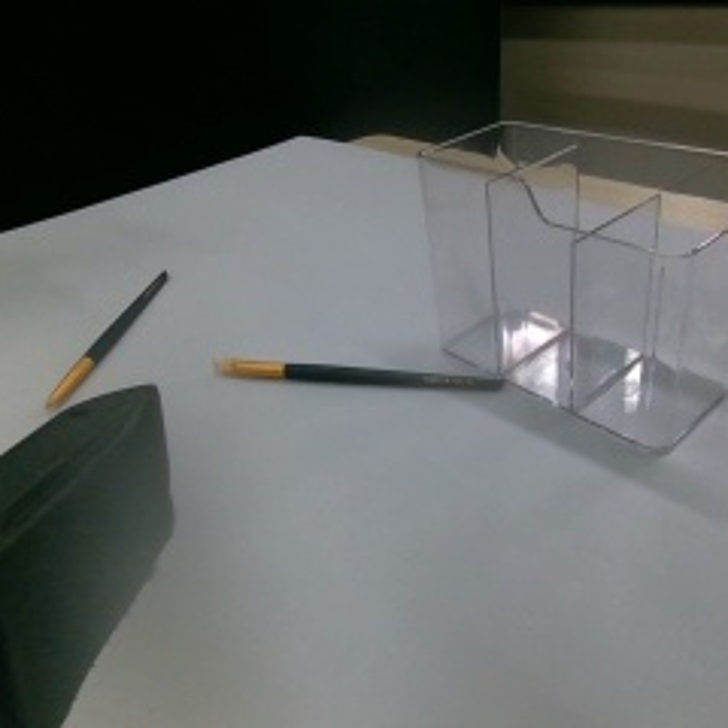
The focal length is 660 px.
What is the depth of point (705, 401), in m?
0.26
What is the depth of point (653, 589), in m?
0.20
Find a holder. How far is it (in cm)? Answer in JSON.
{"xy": [599, 280], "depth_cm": 23.4}
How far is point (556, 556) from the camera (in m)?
0.22
